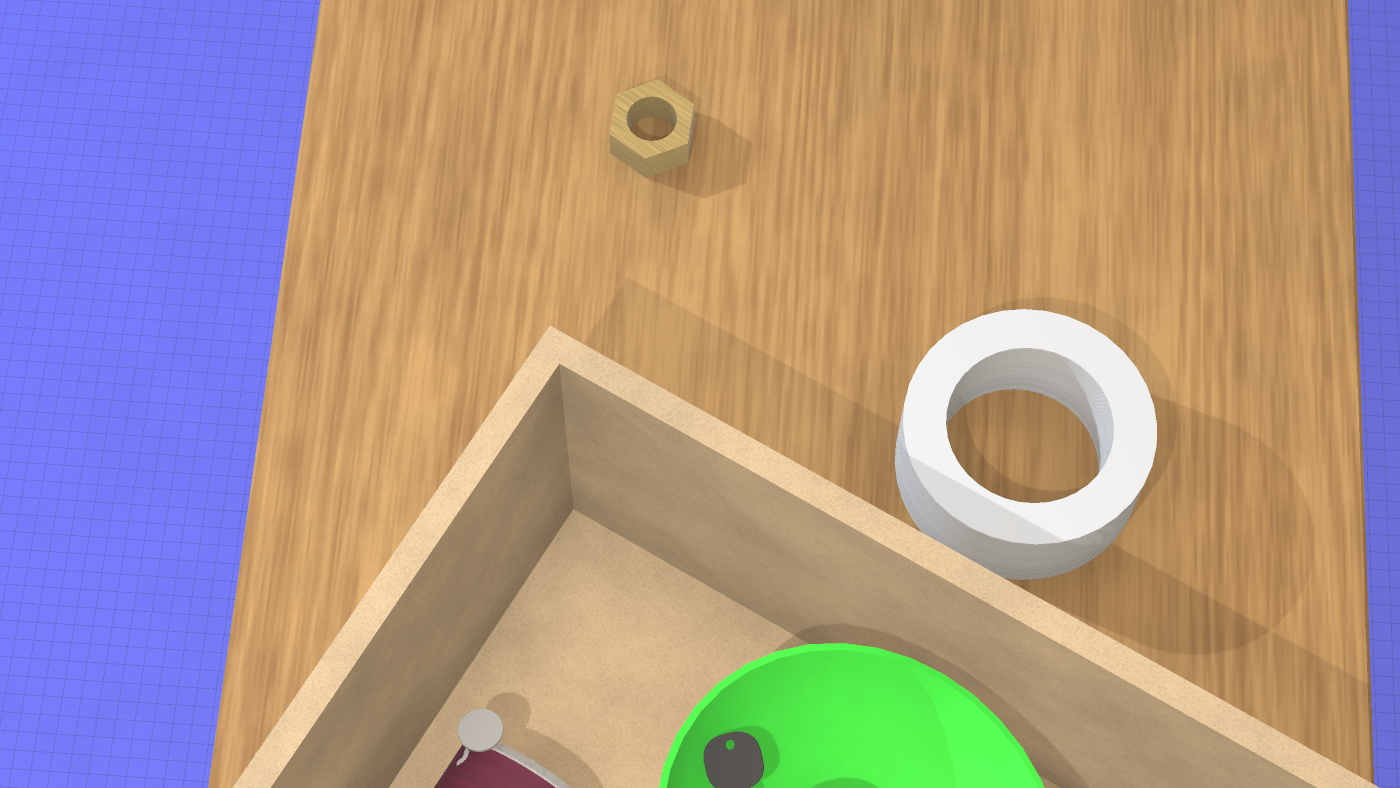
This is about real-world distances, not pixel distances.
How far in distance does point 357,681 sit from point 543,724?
16.5cm

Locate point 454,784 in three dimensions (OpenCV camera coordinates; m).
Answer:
(-0.103, 0.165, 1.121)

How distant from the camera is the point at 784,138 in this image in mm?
1312

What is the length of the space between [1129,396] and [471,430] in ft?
1.003

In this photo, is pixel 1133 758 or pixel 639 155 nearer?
pixel 1133 758

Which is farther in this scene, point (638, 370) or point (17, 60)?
point (17, 60)

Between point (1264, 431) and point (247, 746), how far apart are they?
1.618ft

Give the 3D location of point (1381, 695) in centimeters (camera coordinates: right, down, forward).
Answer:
(53.0, 23.4, 206.6)

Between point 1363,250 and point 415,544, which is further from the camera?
point 1363,250

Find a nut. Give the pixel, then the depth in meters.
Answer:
[651,106], 1.307 meters

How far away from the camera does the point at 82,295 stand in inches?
86.23

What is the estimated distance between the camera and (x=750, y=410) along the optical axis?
1.255 m

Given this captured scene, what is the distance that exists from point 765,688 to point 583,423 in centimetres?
13.8

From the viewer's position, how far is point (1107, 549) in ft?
4.033

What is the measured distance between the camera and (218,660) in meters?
2.068

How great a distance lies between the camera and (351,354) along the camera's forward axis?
4.148 ft

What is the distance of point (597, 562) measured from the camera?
1.221 metres

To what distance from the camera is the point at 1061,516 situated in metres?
1.184
